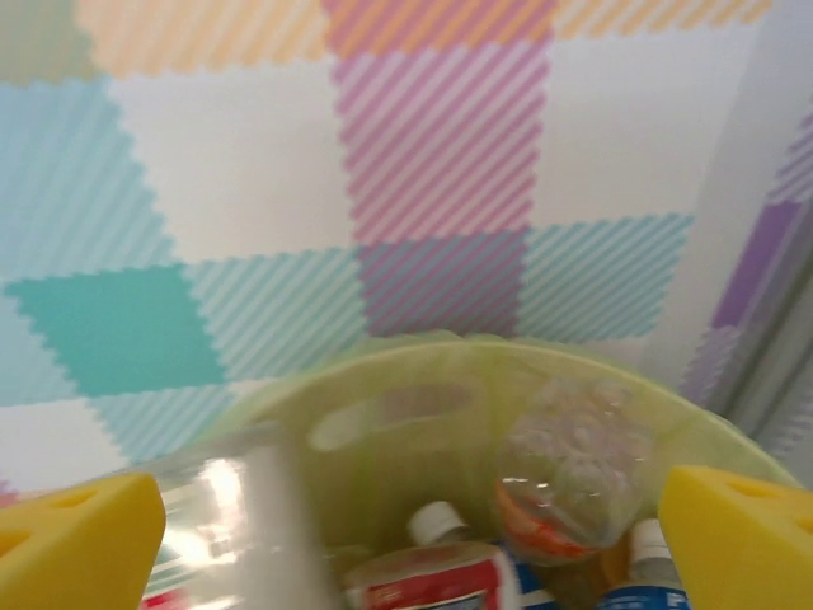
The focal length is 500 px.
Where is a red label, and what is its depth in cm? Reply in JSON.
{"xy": [438, 582], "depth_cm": 18.7}
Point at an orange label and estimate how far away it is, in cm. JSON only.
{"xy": [544, 531], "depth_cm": 24.2}
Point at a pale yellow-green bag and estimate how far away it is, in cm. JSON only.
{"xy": [445, 362], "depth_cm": 24.4}
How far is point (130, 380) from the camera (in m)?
0.29
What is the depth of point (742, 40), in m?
0.20
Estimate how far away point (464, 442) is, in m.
0.28
